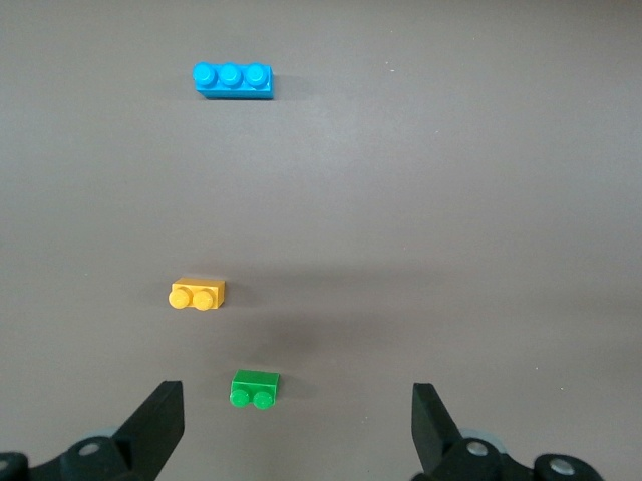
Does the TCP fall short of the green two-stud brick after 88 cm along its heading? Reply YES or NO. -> NO
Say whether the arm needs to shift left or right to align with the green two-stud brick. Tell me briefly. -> Hmm, left.
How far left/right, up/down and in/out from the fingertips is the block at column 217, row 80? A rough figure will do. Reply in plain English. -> 12 cm left, 24 cm up and 33 cm forward to reach the block at column 217, row 80.
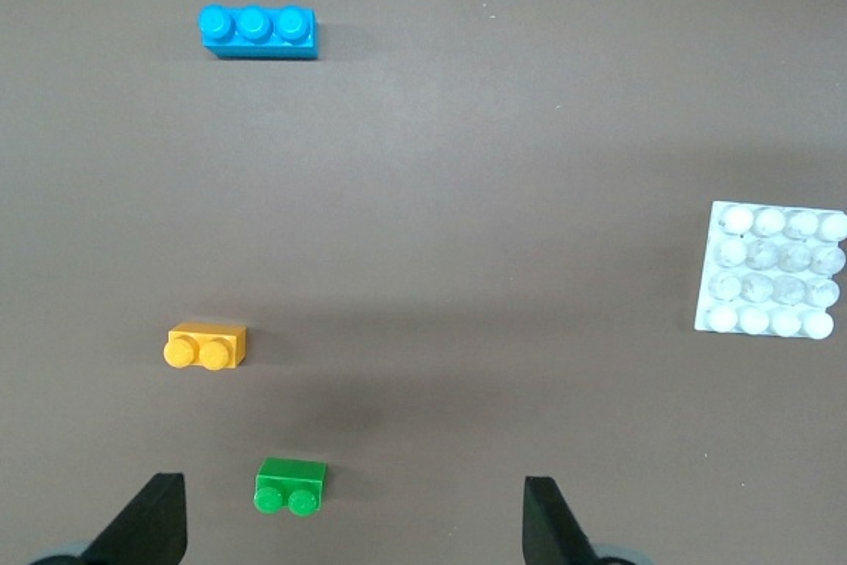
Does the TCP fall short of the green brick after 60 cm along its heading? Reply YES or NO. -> NO
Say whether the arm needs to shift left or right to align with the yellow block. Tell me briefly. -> Hmm, left.
